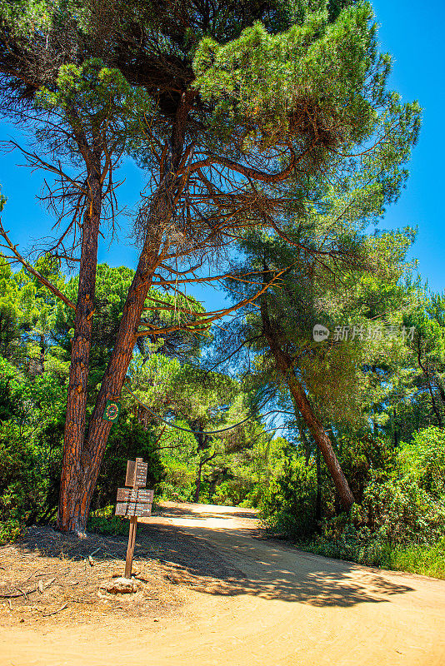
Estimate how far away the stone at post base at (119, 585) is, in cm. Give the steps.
Edge pixels: (106, 586), (137, 586)
True size ≈ 30.4 cm
Apparent size = 137 − 106 = 31 px
Focal length ≈ 400 px
Distance = focal length × true size ÷ apparent size = 400 × 30.4 ÷ 31 = 392.3 cm
